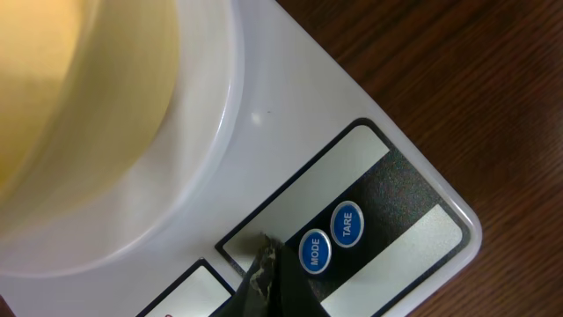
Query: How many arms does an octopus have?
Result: An octopus has eight arms.
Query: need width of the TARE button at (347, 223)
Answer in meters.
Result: 0.011
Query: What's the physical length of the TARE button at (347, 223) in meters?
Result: 0.016
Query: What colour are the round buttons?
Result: Blue with white rims.
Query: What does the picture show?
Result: A white device with two round buttons sits on a dark brown wooden surface, with a pale yellow rounded object on its round white platform and a dark gripper tip at the bottom edge.
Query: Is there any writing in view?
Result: Yes, there is writing on the buttons.
